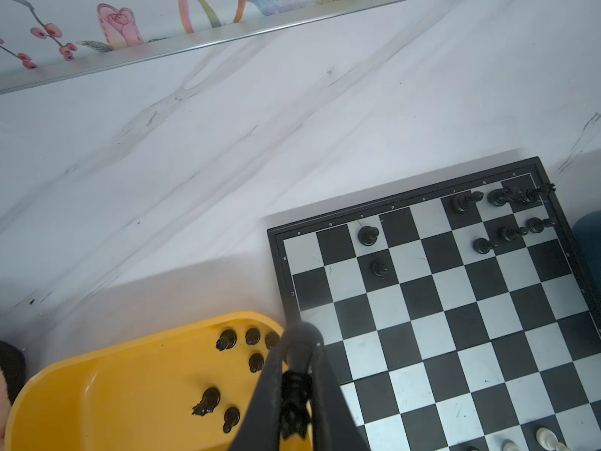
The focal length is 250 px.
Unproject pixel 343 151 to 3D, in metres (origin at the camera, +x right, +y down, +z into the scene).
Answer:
(0.053, -0.086, 0.313)

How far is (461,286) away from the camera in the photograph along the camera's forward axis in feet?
0.87

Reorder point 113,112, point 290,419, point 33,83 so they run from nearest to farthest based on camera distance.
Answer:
point 290,419, point 113,112, point 33,83

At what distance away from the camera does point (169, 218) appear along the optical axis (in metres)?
0.30

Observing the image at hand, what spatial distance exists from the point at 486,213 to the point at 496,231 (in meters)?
0.02

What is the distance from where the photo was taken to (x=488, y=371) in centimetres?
25.3

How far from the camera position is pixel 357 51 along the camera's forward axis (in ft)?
1.10

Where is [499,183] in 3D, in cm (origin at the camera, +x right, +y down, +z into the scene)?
(22.2, -4.4, 28.4)

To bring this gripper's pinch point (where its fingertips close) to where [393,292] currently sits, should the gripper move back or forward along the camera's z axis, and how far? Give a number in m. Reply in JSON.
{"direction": "forward", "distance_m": 0.170}

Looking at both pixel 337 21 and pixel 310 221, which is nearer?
pixel 310 221

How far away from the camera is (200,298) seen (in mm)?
285

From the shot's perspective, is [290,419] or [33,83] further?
[33,83]

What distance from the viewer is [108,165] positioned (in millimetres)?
311

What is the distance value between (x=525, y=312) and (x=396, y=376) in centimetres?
14.6

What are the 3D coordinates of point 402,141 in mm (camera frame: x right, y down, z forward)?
(126, -98, 314)

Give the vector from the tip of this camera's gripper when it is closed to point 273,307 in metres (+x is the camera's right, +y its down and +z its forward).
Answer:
(-0.028, 0.036, 0.187)

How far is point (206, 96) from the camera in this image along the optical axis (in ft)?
1.07

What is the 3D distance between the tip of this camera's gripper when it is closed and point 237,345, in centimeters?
20.2

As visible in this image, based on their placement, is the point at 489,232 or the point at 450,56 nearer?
the point at 489,232

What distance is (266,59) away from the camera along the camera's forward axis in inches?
13.16

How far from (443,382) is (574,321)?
0.484ft

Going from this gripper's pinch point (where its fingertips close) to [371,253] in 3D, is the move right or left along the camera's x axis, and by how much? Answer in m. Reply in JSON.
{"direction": "right", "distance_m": 0.078}

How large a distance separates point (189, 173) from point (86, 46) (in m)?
0.24

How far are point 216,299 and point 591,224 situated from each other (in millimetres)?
404

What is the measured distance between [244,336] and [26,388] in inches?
7.07

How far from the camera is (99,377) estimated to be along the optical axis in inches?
10.57

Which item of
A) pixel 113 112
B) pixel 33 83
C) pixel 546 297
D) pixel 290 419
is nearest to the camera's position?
pixel 290 419
